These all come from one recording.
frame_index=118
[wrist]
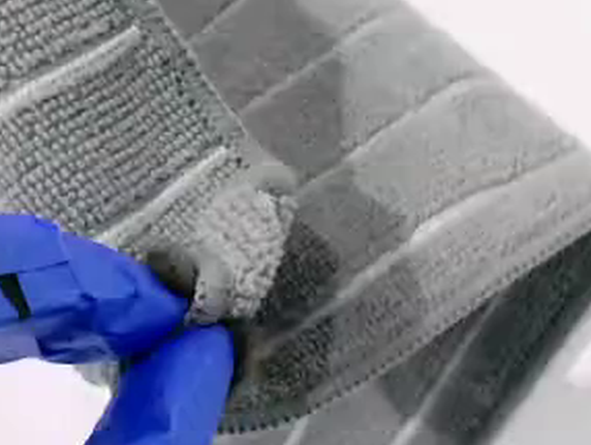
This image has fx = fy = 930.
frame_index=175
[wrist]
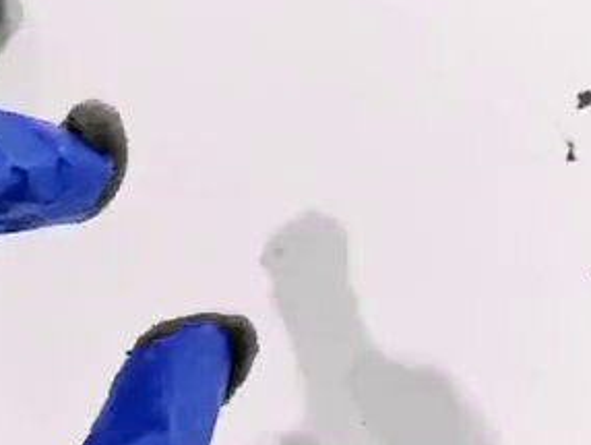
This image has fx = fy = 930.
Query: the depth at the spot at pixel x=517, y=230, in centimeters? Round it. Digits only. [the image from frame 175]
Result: 15
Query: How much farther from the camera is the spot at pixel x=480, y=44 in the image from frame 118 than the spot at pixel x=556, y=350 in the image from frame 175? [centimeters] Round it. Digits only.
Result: 5
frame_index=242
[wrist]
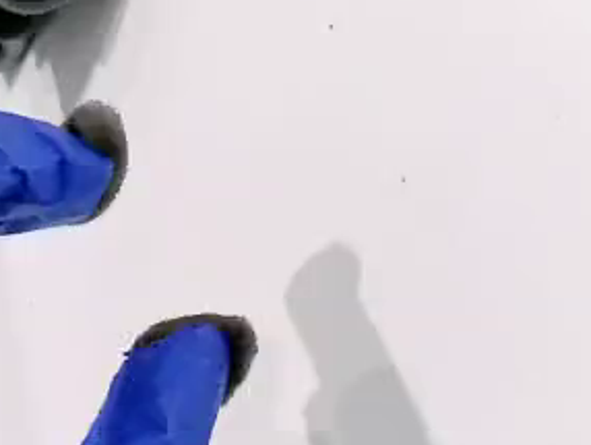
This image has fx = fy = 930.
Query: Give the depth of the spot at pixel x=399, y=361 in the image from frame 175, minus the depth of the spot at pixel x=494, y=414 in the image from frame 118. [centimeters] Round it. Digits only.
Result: -4
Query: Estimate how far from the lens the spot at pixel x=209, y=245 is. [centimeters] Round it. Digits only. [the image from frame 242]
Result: 17
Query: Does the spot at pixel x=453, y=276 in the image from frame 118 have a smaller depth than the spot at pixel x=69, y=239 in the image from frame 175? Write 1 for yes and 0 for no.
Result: 1
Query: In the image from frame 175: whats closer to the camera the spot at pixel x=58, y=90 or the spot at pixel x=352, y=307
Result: spot at pixel x=352, y=307
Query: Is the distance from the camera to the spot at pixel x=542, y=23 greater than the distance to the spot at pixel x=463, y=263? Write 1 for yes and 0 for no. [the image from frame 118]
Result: 1
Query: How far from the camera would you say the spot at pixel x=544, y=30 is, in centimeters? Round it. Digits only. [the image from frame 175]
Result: 15
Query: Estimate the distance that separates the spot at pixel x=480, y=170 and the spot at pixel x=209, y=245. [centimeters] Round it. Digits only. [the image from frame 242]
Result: 6
